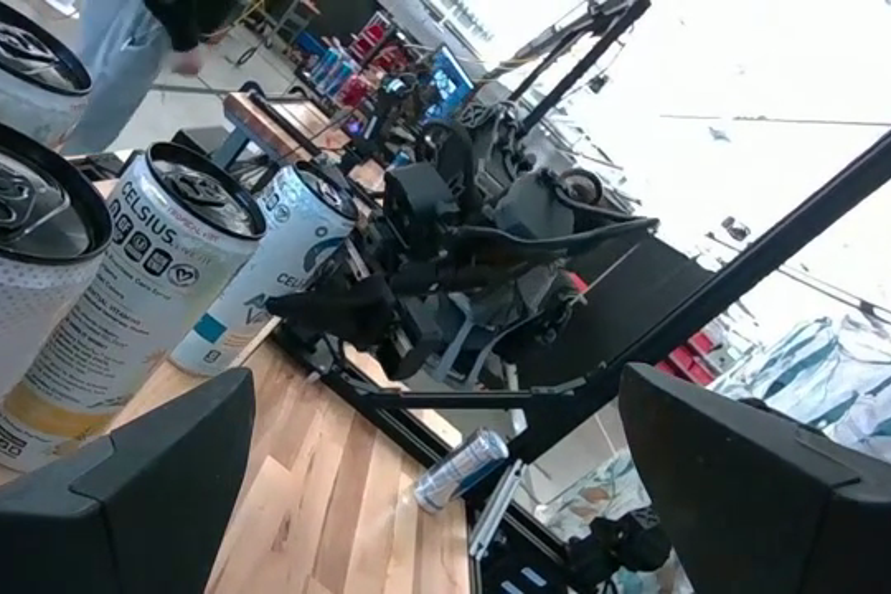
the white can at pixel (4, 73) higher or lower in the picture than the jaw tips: higher
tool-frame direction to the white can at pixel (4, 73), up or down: up
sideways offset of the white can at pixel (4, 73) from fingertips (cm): left: 13.3
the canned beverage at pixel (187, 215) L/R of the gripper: left
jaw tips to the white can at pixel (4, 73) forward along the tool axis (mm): 87
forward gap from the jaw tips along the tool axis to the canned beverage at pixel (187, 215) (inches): 3.5
